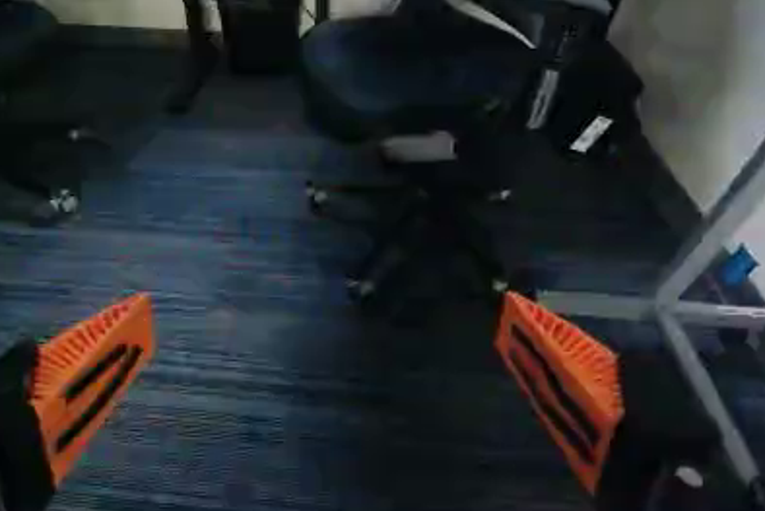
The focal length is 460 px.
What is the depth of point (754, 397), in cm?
100.0
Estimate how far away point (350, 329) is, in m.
1.111
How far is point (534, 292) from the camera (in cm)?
115.3
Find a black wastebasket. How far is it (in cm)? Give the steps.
Pixel: (263, 22)
Edge pixels: (222, 20), (299, 20)
Apparent size = 299 - 222 = 77 px
Real size ≈ 31.7 cm
Depth = focal length * real size / apparent size = 460 * 31.7 / 77 = 189.4 cm
